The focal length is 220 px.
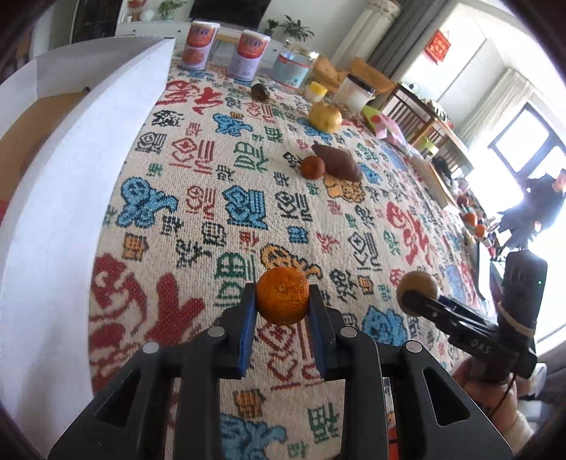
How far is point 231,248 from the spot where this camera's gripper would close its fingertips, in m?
0.072

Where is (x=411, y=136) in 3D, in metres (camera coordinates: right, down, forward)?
(1.294, -0.968, 1.717)

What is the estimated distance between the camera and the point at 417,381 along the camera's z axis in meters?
0.044

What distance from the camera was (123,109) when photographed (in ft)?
0.440

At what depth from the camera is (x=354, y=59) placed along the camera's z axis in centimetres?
180.3

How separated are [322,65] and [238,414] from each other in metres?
2.321

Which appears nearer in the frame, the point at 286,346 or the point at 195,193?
the point at 286,346

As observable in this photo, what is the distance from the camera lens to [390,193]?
35.9 centimetres

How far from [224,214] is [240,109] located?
0.731ft

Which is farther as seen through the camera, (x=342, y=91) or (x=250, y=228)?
(x=342, y=91)

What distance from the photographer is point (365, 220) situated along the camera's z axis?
28.8cm

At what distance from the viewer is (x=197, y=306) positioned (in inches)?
5.79

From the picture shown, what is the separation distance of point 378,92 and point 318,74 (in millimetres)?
761

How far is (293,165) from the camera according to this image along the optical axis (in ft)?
0.934

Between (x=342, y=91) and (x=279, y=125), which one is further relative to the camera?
(x=342, y=91)

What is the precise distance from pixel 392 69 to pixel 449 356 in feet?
9.093

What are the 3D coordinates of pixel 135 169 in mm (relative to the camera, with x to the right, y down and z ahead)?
(-149, -67, 182)

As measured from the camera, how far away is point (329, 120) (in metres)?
0.353

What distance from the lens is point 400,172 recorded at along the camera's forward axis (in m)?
0.468

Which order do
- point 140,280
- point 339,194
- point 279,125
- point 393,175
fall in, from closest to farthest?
point 140,280, point 339,194, point 279,125, point 393,175

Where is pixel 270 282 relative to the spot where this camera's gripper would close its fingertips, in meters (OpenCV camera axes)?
(-0.005, -0.011, -0.025)

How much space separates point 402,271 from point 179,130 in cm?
35.4

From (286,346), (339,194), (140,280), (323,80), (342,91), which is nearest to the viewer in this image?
(140,280)

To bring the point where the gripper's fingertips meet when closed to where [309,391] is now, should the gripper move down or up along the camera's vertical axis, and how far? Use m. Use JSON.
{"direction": "down", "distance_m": 0.091}

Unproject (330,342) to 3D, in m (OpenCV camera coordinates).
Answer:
(0.018, 0.039, 0.071)

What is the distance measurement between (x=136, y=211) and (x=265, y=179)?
0.145 metres

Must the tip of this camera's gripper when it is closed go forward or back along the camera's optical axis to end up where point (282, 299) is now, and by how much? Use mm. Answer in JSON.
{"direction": "back", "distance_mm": 30}
